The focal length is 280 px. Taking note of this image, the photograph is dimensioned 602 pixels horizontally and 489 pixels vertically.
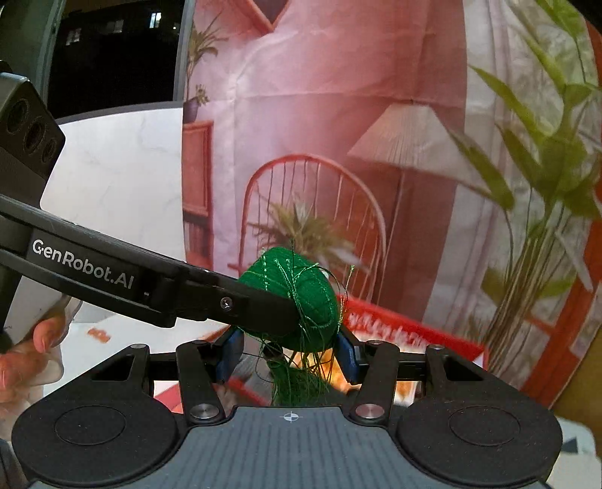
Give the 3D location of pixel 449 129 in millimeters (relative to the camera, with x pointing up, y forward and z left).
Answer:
(239, 406, -284)

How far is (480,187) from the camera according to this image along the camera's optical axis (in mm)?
405

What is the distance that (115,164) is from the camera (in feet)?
3.10

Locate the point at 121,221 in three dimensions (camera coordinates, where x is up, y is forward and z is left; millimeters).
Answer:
(175, 1038, 718)

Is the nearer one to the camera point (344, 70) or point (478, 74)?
point (478, 74)

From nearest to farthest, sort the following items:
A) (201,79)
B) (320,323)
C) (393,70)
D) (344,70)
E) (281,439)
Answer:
1. (281,439)
2. (320,323)
3. (393,70)
4. (344,70)
5. (201,79)

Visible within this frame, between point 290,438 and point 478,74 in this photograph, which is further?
point 478,74

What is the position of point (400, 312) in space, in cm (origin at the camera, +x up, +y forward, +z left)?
(-10.8, 57.8, -24.0)

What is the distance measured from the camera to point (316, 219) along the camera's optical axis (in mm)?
643

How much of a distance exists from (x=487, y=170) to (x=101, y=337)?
78.1 cm

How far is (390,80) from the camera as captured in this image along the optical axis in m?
0.44

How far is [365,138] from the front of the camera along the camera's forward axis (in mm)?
512

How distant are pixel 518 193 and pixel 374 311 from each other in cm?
33.6

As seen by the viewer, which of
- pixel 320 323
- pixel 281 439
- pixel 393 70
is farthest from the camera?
pixel 393 70

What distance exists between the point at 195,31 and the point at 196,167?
522 millimetres

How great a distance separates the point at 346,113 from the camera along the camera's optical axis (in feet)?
1.70

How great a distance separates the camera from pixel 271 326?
0.398ft

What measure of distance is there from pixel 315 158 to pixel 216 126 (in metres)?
0.37

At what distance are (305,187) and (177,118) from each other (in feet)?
2.48

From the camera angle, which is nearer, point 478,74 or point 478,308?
point 478,74

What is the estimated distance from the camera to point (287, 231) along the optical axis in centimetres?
70.7

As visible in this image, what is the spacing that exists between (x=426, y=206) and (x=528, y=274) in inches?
9.54

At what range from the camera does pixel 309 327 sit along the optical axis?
0.13m
